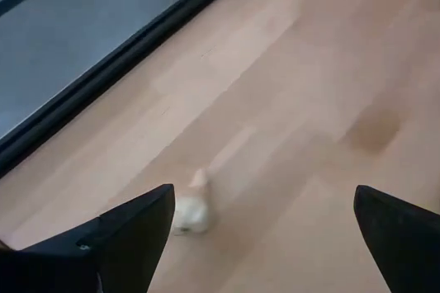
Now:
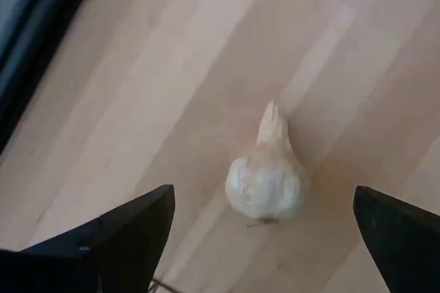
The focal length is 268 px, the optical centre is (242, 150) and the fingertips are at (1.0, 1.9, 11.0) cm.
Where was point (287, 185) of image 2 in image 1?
[200, 210]
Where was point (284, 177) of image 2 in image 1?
[199, 206]
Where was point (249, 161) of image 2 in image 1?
[183, 194]
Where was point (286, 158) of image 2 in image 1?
[203, 196]
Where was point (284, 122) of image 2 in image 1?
[206, 180]
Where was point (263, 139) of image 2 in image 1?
[193, 187]
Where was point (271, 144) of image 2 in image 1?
[196, 189]
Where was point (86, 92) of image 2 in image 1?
[86, 144]
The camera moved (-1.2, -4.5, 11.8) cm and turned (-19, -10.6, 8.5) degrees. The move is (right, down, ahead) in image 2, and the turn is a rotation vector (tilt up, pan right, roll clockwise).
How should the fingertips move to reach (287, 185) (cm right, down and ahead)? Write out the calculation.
Match in image 1: (200, 210)
Lens distortion: small
Without the rotation = (200, 210) rotated by (19, 10.6, -8.5) degrees = (253, 122)
Disparity in y = 122 − 185 = -63 px
Pixels from centre = 122 − 150 = -28 px
Depth = (focal length × move down − pixels from centre × move ahead) ÷ disparity = (268 × (-4.5) − (-28) × 11.8) ÷ (-63) = (-1206 − (-330.4)) ÷ (-63) = -875.6 ÷ (-63) = 13.9 cm
Right of the camera = (x − centre x) × depth ÷ focal length = (287 − 242) × 13.9 ÷ 268 = 2.3 cm
Down from the camera = (y − centre y) × depth ÷ focal length = (185 − 150) × 13.9 ÷ 268 = 1.8 cm
From the fingertips = (right, down, depth) − fingertips = (2.3, 1.8, 13.9) − (1.0, 1.9, 11.0) = (1.3, -0.1, 2.9) cm
Between the fingers? no
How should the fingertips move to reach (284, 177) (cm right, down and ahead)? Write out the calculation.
Match in image 1: (199, 206)
Lens distortion: small
Without the rotation = (199, 206) rotated by (19, 10.6, -8.5) degrees = (251, 118)
Disparity in y = 118 − 177 = -59 px
Pixels from centre = 118 − 150 = -32 px
Depth = (focal length × move down − pixels from centre × move ahead) ÷ disparity = (268 × (-4.5) − (-32) × 11.8) ÷ (-59) = (-1206 − (-377.6)) ÷ (-59) = -828.4 ÷ (-59) = 14.0 cm
Right of the camera = (x − centre x) × depth ÷ focal length = (284 − 242) × 14.0 ÷ 268 = 2.2 cm
Down from the camera = (y − centre y) × depth ÷ focal length = (177 − 150) × 14.0 ÷ 268 = 1.4 cm
From the fingertips = (right, down, depth) − fingertips = (2.2, 1.4, 14.0) − (1.0, 1.9, 11.0) = (1.2, -0.5, 3.0) cm
Between the fingers? no
